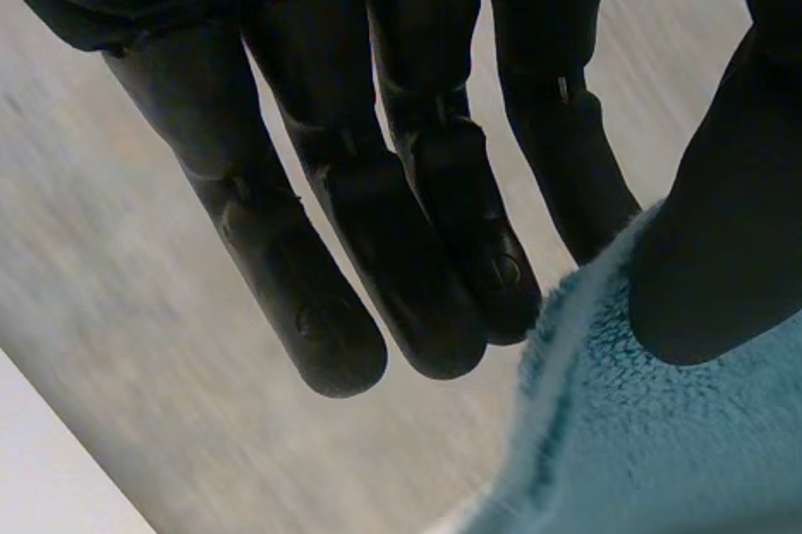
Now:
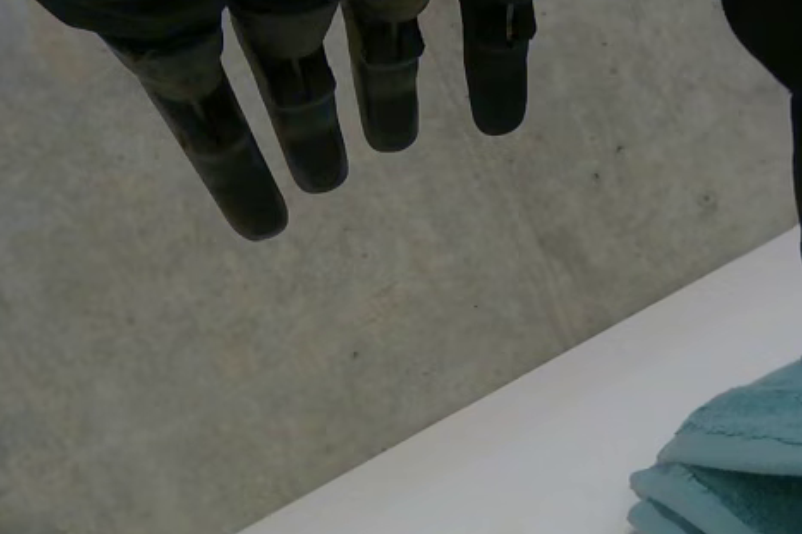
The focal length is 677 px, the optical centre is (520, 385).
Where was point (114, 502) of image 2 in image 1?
[303, 510]
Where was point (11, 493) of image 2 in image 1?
[203, 511]
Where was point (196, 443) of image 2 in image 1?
[377, 437]
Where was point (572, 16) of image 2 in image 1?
out of view
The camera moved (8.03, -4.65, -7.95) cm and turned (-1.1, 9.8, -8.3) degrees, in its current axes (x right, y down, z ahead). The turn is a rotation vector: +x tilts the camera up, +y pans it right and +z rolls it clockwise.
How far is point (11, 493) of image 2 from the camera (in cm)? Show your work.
In image 1: (203, 511)
Lens distortion: small
Without the rotation = (203, 511) rotated by (1.1, -9.8, 8.3) degrees = (33, 449)
Disparity in y = 449 - 493 = -44 px
Pixels from centre = 449 - 385 = 64 px
Depth = (focal length × move down - pixels from centre × move ahead) / disparity = (677 × (-4.65) - 64 × (-7.95)) / (-44) = (-3148.05 - (-508.8)) / (-44) = -2639.25 / (-44) = 60.0 cm
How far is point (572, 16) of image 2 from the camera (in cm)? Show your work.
In image 1: out of view, so can't triangulate
Estimated depth ≈ 67.8 cm
